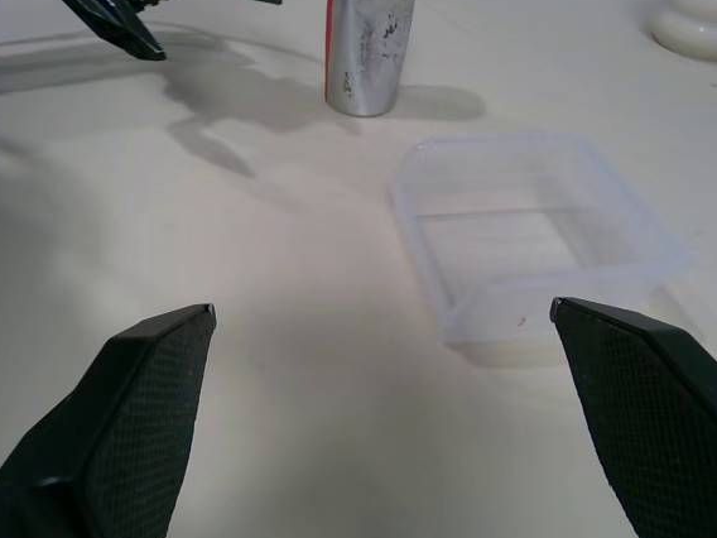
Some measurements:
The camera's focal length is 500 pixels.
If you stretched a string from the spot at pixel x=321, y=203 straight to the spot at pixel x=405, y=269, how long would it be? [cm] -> 6.5 centimeters
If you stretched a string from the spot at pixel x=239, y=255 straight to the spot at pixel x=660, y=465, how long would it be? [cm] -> 20.6 centimeters
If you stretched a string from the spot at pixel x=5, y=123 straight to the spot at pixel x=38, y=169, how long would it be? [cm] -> 5.8 centimeters
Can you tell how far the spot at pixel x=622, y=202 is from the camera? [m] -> 0.295 meters
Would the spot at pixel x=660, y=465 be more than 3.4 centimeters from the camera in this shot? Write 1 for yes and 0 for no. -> 1
